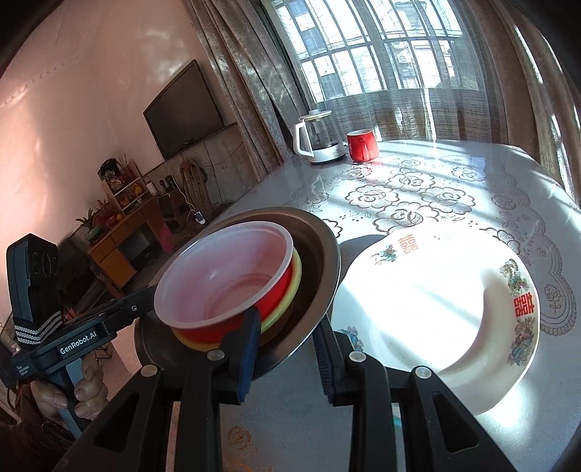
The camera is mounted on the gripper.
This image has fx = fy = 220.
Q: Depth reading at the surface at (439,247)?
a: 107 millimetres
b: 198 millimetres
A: b
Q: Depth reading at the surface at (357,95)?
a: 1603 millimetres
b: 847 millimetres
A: b
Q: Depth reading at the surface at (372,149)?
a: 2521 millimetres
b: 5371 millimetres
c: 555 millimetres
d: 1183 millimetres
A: c
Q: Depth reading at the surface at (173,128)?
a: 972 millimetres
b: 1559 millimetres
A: b
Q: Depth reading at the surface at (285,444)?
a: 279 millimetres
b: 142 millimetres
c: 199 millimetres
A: b
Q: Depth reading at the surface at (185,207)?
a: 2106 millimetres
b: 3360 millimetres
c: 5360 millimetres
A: a
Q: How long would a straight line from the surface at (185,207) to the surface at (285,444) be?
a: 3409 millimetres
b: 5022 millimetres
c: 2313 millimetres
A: c
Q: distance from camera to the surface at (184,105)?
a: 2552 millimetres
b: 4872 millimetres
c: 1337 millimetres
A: c
